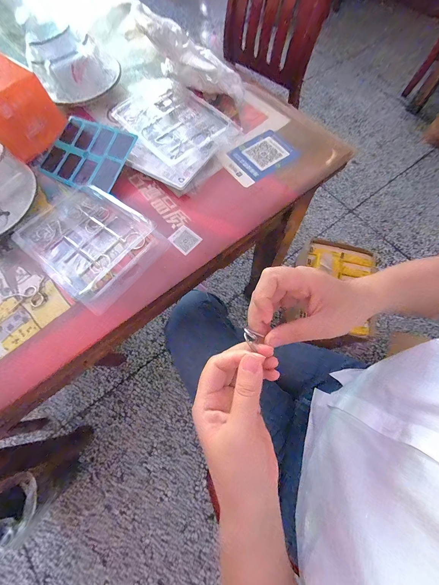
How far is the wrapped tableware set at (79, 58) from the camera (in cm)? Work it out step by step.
Opposite edges: (27, 66), (120, 66)
Actual span ≈ 16.6 cm
Span in pixels = 120 - 27 = 93 px
Focal length ≈ 230 px
Depth = focal length * actual span / span in pixels = 230 * 16.6 / 93 = 41.1 cm
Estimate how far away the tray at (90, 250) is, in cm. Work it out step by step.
Opposite edges: (51, 205), (131, 285)
Actual span ≈ 15.8 cm
Span in pixels = sqrt((131 - 51)^2 + (285 - 205)^2) = 113 px
Depth = focal length * actual span / span in pixels = 230 * 15.8 / 113 = 32.2 cm
